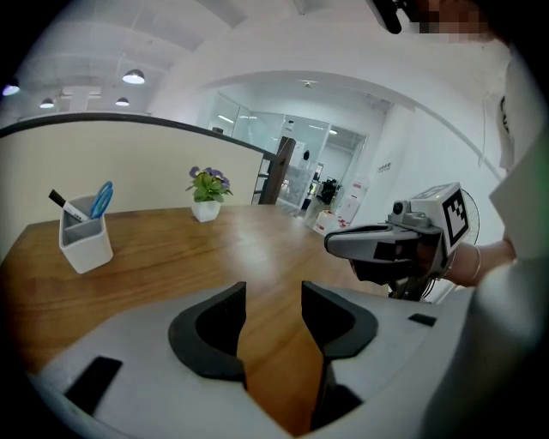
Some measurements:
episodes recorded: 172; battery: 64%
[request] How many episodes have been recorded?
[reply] 172 episodes
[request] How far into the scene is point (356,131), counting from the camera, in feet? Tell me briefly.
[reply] Estimated at 8.0 feet.
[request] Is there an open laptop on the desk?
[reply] No, there is no laptop on the desk.
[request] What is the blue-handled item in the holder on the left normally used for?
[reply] Cutting things such as paper
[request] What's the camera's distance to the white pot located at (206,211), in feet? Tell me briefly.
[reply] Maybe 1.1 feet.
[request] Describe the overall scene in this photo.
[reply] A wooden desk with a low partition behind it stands in a bright, white-walled indoor space that looks like an office. On the desk are a small potted plant and a white holder with stationery in it. A person at the right side has a hand-held gripper device, and glass-walled rooms can be seen in the background.
